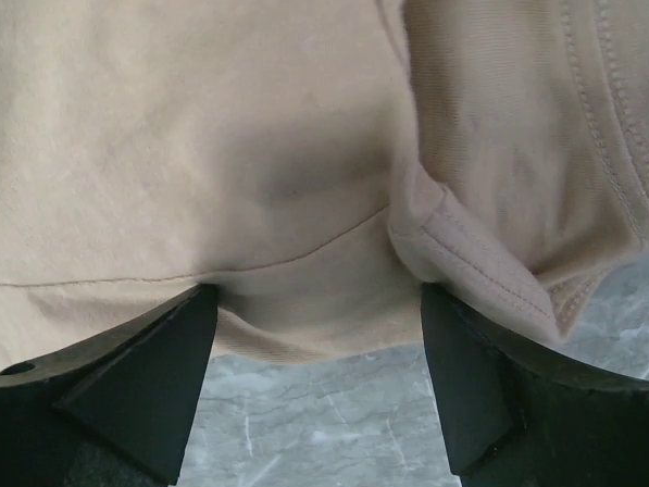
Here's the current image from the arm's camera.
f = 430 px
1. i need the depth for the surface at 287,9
I'd say 11 cm.
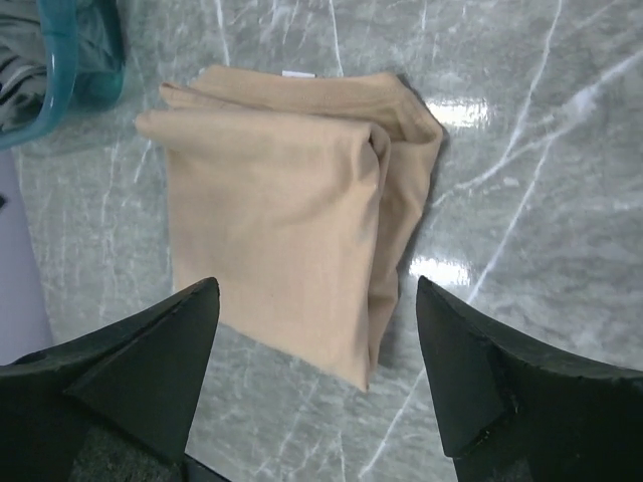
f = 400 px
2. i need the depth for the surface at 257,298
I'd say 36 cm.
